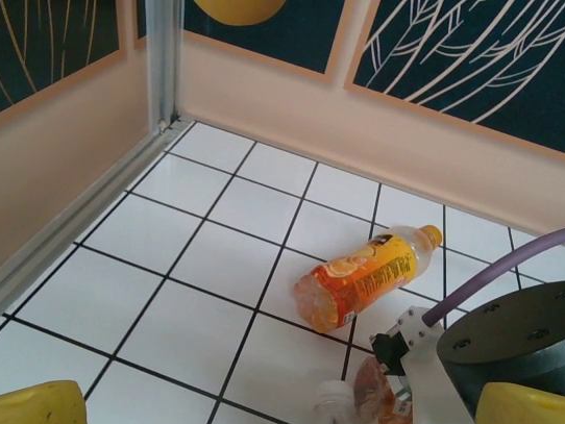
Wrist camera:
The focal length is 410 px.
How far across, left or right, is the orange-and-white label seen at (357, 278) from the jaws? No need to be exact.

3 inches right, approximately.

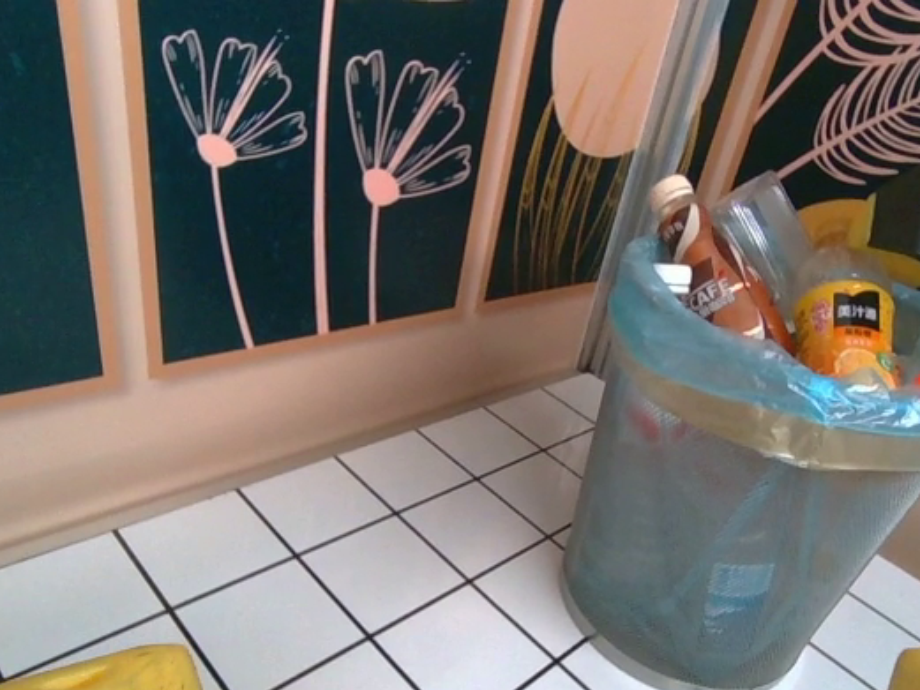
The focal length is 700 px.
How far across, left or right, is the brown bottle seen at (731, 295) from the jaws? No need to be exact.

5 inches right, approximately.

